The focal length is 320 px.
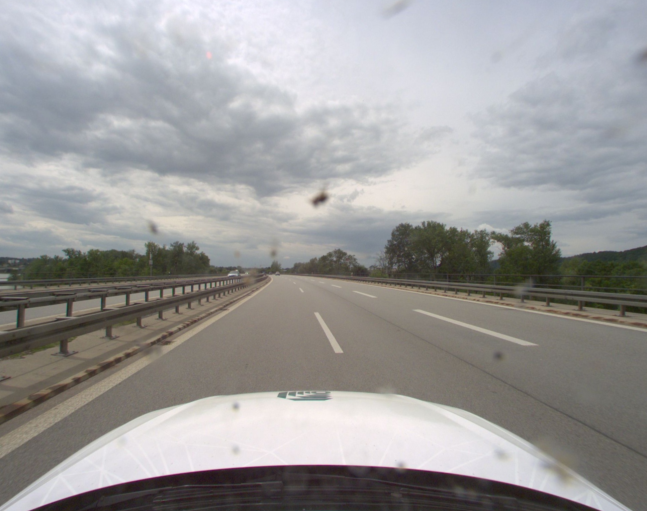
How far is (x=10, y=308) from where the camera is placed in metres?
5.79

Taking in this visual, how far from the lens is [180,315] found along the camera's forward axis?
10.0 metres

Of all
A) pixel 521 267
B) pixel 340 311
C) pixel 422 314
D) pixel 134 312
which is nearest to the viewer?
pixel 134 312

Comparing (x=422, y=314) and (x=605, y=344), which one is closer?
(x=605, y=344)

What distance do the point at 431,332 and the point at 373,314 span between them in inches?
137

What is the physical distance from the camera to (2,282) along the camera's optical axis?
18651 mm

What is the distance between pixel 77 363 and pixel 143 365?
96 cm

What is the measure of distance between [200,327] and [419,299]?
38.1 ft

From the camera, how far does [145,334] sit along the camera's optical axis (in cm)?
703

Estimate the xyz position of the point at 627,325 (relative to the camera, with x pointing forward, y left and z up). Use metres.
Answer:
(8.60, -7.50, -1.72)

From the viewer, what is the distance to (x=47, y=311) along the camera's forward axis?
9298mm

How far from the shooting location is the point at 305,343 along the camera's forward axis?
6668 mm

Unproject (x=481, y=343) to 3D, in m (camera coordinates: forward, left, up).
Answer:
(6.74, -3.14, -1.77)

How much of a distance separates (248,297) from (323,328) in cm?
1213

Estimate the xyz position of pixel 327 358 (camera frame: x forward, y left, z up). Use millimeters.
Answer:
(5687, -37, -1789)

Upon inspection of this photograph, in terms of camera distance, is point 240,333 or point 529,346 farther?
point 240,333

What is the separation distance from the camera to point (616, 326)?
8551 mm

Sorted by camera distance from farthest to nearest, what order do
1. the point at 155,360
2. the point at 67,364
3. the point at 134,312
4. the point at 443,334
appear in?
1. the point at 443,334
2. the point at 134,312
3. the point at 155,360
4. the point at 67,364

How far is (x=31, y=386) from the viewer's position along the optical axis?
148 inches

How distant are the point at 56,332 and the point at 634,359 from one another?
29.6 feet

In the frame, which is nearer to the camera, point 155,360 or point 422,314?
point 155,360

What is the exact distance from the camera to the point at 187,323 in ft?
29.3

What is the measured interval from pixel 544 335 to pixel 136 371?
27.0ft
